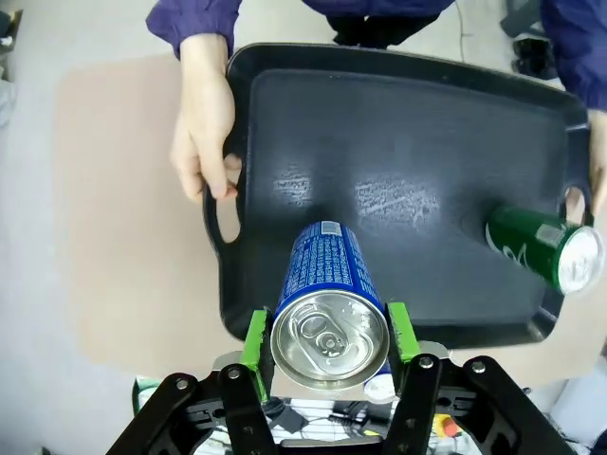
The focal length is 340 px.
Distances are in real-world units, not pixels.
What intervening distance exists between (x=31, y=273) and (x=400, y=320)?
222.9cm

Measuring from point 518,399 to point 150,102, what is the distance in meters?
0.57

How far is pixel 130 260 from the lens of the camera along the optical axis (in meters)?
0.55

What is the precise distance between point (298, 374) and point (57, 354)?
7.730 feet

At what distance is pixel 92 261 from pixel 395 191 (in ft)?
1.75

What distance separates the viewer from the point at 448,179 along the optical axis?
373 mm

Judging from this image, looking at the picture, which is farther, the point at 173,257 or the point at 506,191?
the point at 173,257

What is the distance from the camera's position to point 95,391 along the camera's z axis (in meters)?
1.76

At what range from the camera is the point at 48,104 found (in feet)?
4.45

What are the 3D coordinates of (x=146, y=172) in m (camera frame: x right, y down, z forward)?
(-0.254, -0.096, 0.512)

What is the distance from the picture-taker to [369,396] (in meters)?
0.42

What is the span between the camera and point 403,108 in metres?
0.35

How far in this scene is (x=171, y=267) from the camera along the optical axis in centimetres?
54.6

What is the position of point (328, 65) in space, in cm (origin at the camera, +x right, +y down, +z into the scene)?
(2.7, -17.6, 33.5)

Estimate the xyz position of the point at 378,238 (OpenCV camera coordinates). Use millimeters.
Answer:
(88, 7, 392)

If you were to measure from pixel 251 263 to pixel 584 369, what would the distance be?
0.79 metres

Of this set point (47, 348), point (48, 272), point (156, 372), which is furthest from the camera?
point (47, 348)

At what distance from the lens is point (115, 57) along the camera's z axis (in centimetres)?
129.8

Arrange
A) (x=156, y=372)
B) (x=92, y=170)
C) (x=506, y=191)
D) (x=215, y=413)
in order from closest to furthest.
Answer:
(x=215, y=413), (x=506, y=191), (x=92, y=170), (x=156, y=372)

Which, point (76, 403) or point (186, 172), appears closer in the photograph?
point (186, 172)

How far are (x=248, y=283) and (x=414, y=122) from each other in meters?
0.27

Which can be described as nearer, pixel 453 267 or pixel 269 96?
pixel 269 96

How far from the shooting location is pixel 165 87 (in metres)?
0.48
